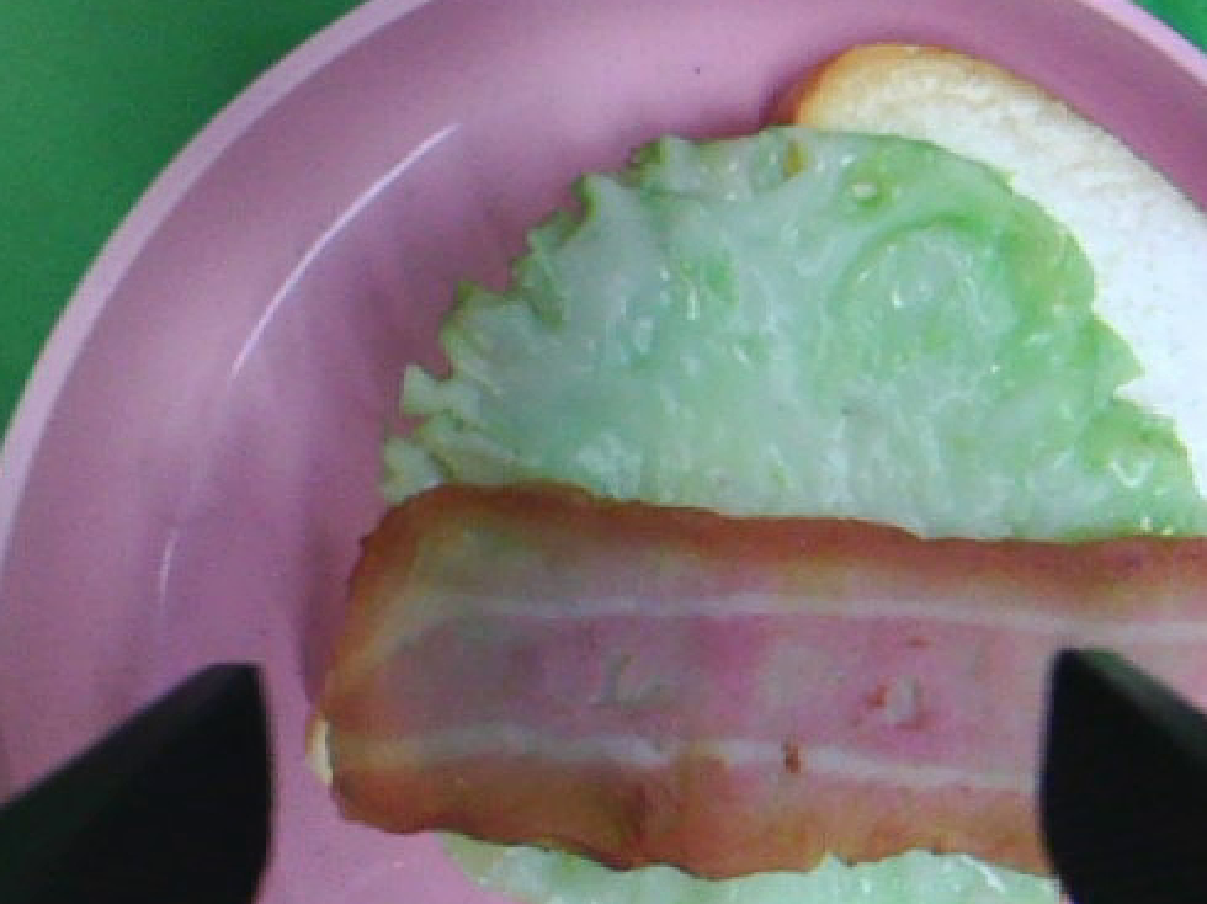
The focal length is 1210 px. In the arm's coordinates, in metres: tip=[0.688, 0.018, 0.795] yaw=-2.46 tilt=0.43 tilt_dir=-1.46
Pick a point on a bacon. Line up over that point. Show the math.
Bacon: pixel (629, 686)
Where the gripper would land: (588, 677)
Error right in the picture ≈ 0.004 m
Error up in the picture ≈ -0.001 m
Picture right, in the arm's axes = (cos(yaw), sin(yaw)) = (cos(-2.46), sin(-2.46)) = (-0.777, -0.630)
Picture up, in the arm's axes = (-sin(yaw), cos(yaw)) = (0.630, -0.777)
Move = error right × picture right + error up × picture up = 0.004 × (-0.777, -0.630) + (-0.001) × (0.630, -0.777) = (-0.004, -0.002) m
Goal = tip + move = (0.688, 0.018) + (-0.004, -0.002) = (0.684, 0.016) m
Length of the move = √((-0.004)² + (-0.002)²) = 0.004 m
Lined up before moving (within 0.02 m)? 0.004 < 0.02, so yes
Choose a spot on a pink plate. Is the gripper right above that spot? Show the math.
Pink plate: pixel (181, 503)
Where the gripper would land: (588, 677)
Error right in the picture ≈ -0.050 m
Error up in the picture ≈ 0.021 m
Picture right, in the arm's axes = (cos(yaw), sin(yaw)) = (cos(-2.46), sin(-2.46)) = (-0.777, -0.630)
Picture up, in the arm's axes = (-sin(yaw), cos(yaw)) = (0.630, -0.777)
Move = error right × picture right + error up × picture up = -0.050 × (-0.777, -0.630) + 0.021 × (0.630, -0.777) = (0.052, 0.015) m
Goal = tip + move = (0.688, 0.018) + (0.052, 0.015) = (0.740, 0.033) m
Length of the move = √(0.052² + 0.015²) = 0.054 m
Lined up (within 0.02 m)? 0.054 ≥ 0.02, so no
